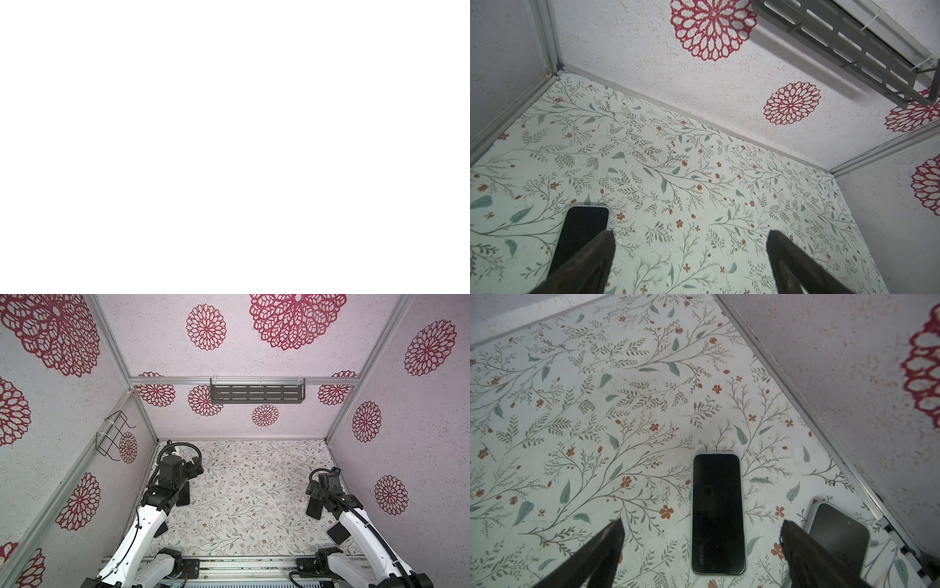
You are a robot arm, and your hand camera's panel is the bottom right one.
Q: Wider than 60mm? I mean the phone at (718, 514). Return a boolean.
A: True
Q: Which of the phone at (718, 514) and the bench at (571, 408) is at the greater distance from the camera?
A: bench
